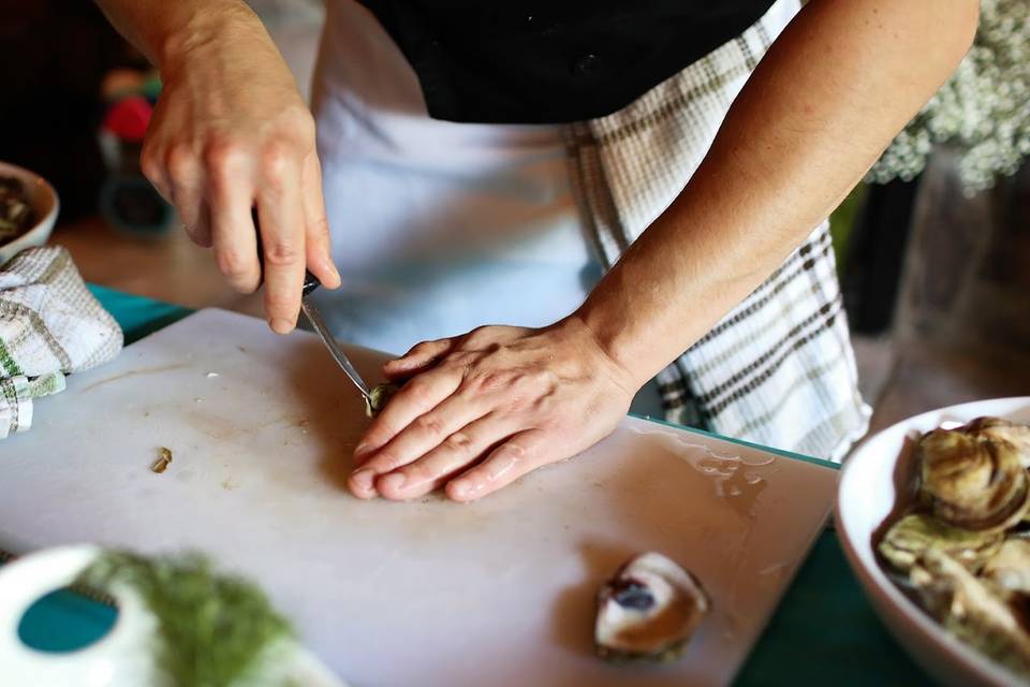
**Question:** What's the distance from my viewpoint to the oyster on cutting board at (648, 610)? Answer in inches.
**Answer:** Roughly 33 in

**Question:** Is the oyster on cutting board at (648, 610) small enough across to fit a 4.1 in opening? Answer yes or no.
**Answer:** Yes

